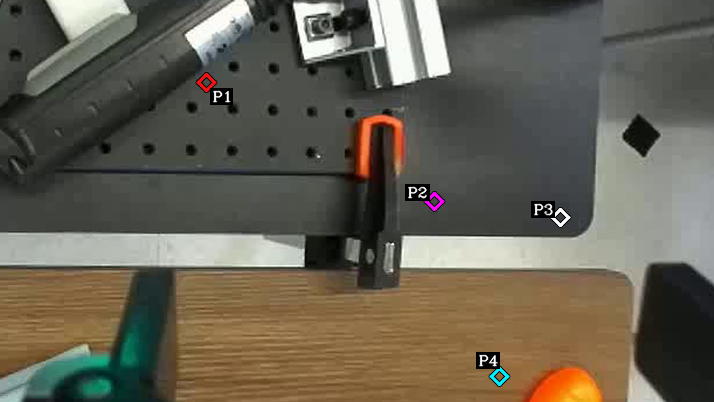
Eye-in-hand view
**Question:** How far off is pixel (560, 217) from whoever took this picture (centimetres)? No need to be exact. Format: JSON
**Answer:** {"result_cm": 62}

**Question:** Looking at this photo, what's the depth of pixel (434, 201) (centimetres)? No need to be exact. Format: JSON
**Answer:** {"result_cm": 58}

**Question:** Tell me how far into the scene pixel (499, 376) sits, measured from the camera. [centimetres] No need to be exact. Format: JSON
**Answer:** {"result_cm": 60}

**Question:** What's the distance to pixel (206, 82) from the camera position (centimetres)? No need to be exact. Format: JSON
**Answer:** {"result_cm": 52}

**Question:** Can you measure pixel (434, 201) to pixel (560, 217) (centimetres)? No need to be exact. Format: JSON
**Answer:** {"result_cm": 10}

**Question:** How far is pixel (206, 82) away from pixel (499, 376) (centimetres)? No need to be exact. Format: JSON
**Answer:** {"result_cm": 28}

